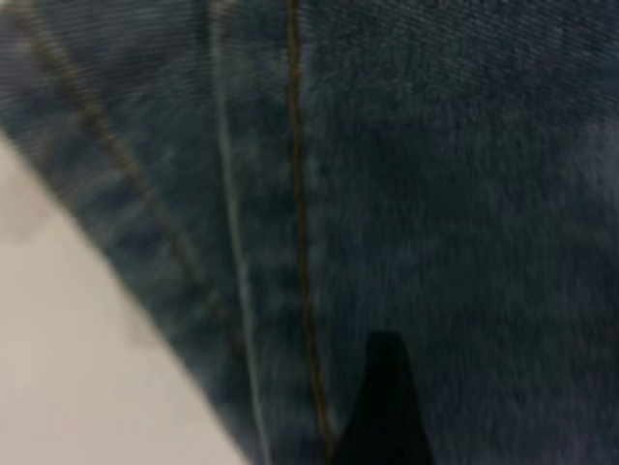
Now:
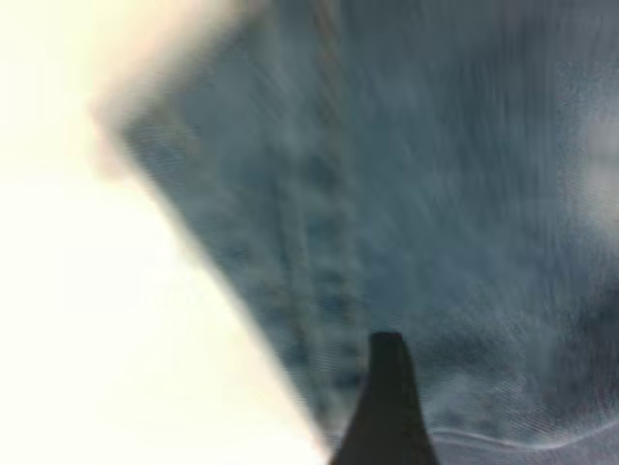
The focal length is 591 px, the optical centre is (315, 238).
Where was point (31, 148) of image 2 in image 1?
out of view
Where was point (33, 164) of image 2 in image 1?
out of view
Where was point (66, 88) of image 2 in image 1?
out of view
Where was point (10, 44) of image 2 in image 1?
out of view
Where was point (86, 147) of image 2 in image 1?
out of view
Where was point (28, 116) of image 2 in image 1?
out of view
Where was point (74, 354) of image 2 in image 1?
out of view
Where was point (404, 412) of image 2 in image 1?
on the gripper
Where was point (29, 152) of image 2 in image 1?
out of view
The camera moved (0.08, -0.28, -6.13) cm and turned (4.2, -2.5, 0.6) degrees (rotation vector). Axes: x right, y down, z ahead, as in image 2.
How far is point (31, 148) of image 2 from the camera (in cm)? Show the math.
In image 1: out of view, so can't triangulate
Depth ≈ 18.6 cm
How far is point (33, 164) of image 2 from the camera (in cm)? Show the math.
In image 1: out of view, so can't triangulate
Depth ≈ 18.8 cm
